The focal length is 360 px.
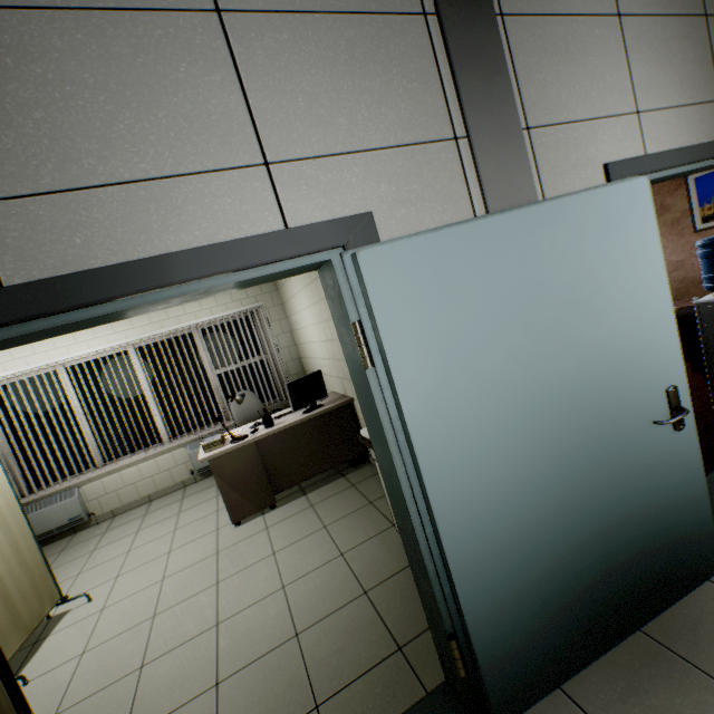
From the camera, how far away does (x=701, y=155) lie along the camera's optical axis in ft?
6.84

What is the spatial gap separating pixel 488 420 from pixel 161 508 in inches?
209

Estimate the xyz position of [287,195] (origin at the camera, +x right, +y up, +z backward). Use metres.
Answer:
(-0.24, 0.56, -1.24)

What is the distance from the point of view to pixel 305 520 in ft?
11.8

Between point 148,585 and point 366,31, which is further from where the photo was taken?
point 148,585

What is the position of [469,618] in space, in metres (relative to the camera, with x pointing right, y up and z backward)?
(0.45, -1.04, -1.42)

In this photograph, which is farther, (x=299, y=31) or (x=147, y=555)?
(x=147, y=555)

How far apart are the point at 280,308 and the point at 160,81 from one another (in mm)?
5138

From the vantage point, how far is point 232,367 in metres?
6.02

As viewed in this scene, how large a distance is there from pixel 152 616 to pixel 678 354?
400 cm

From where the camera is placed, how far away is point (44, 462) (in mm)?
4980

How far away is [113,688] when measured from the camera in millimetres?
2307

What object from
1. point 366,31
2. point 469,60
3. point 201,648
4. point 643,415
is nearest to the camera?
point 366,31

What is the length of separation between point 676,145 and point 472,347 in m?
1.92

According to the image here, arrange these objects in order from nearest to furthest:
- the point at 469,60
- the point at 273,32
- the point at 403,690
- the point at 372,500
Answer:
the point at 273,32, the point at 469,60, the point at 403,690, the point at 372,500

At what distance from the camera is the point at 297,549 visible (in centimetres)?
317

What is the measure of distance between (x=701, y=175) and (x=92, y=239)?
762 cm

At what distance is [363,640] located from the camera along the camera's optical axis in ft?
6.90

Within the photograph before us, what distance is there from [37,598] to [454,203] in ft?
14.4

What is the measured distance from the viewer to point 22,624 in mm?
2811

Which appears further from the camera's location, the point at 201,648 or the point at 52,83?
the point at 201,648

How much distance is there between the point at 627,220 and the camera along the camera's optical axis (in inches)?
62.1

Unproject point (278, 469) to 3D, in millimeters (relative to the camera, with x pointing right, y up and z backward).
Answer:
(-899, -1282, -4082)
